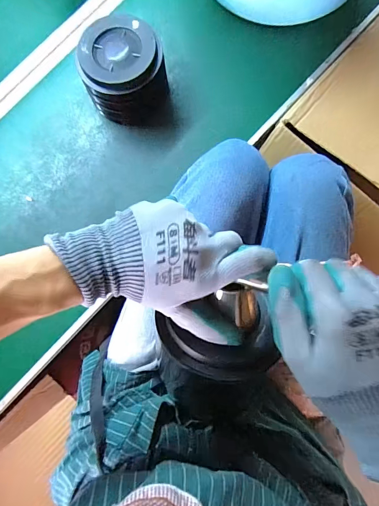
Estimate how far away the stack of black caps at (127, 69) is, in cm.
50.6
